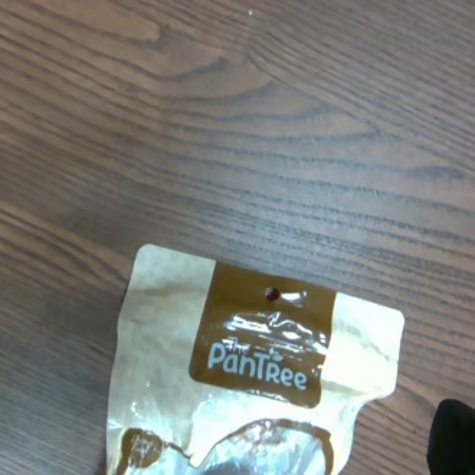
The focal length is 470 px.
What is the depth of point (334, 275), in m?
0.265
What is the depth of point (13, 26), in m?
0.254
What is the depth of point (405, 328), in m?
0.268
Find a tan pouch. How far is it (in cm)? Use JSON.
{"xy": [255, 362], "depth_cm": 24.3}
